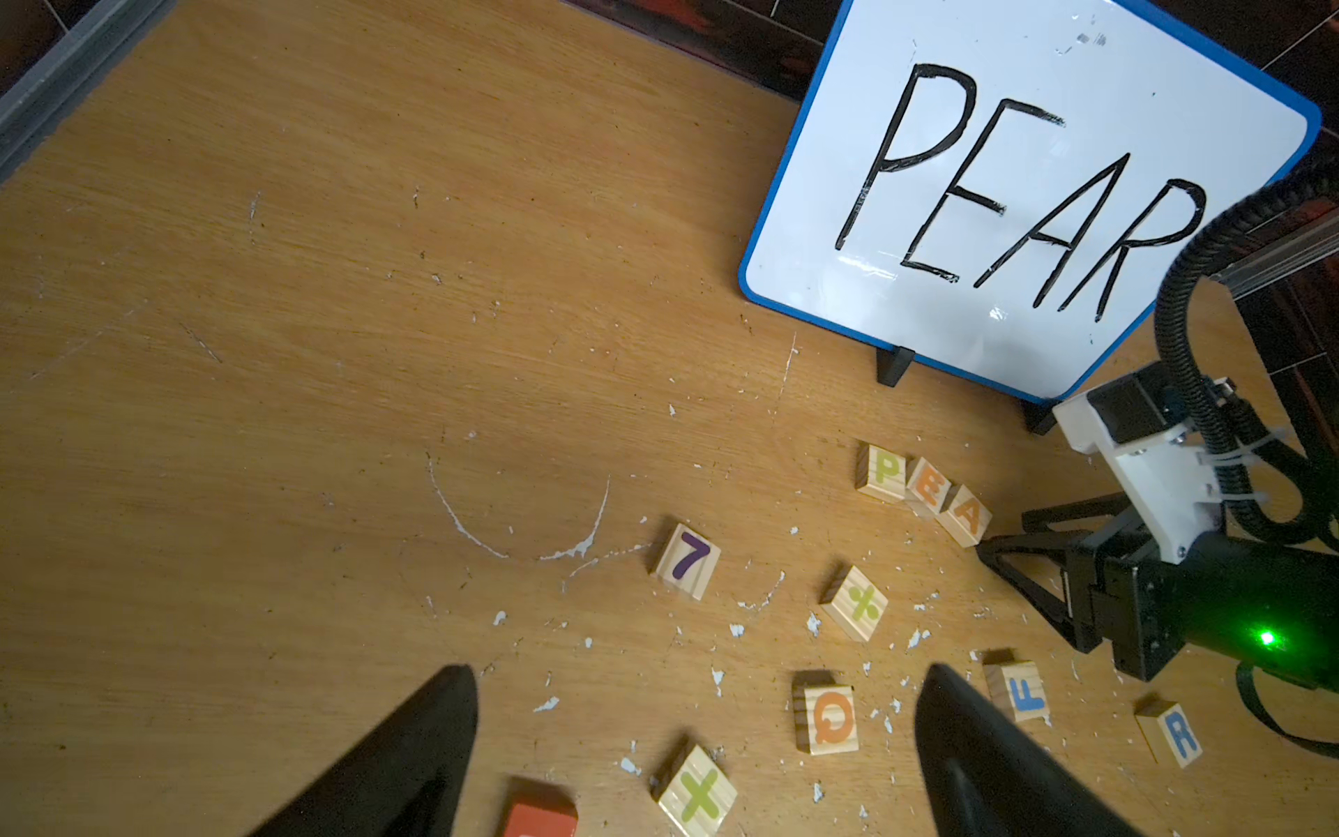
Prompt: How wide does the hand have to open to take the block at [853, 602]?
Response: 3.5 centimetres.

